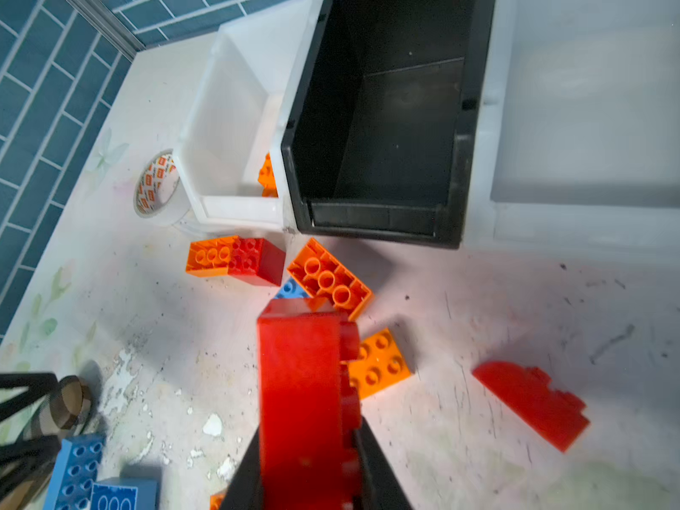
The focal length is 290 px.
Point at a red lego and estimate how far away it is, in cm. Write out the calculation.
Pixel: (550, 409)
Edges: (516, 414), (548, 376)
Size in the image = √((548 - 516)² + (414 - 376)²) = 50 px
Physical size ≈ 2.6 cm
Depth = focal length × physical size / size in the image = 290 × 2.6 / 50 = 15.1 cm
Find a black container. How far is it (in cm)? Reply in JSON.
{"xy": [380, 130], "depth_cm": 26.0}
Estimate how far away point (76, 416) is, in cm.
31.3
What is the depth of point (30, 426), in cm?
31.9
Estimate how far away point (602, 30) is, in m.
0.203
